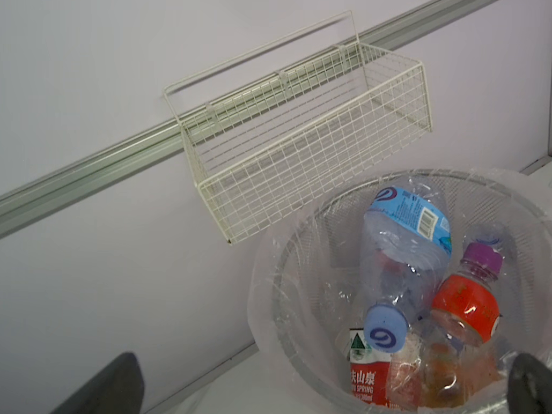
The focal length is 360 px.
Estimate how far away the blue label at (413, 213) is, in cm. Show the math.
Actual span: about 8.3 cm
Opposite edges: (377, 194), (450, 234)
Apparent span = sqrt((450 - 377)^2 + (234 - 194)^2) = 83 px
Depth = focal length * actual span / apparent span = 360 * 8.3 / 83 = 36.0 cm
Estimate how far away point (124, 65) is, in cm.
41.9
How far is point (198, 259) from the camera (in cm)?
56.0
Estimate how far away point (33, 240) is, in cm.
45.1
